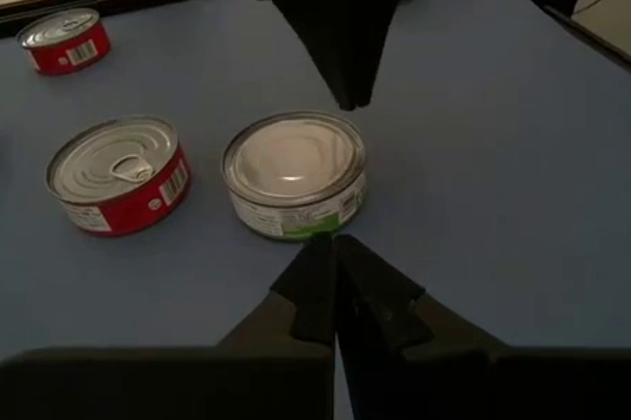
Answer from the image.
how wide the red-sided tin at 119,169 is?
I'd say 79 millimeters.
